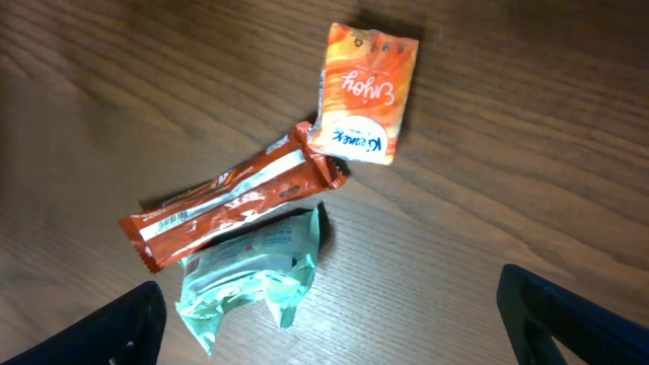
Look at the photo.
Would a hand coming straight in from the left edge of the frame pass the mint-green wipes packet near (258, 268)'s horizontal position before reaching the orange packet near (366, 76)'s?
yes
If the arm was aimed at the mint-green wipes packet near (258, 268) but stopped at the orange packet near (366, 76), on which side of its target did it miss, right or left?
right
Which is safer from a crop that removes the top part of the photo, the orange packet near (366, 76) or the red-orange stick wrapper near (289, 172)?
the red-orange stick wrapper
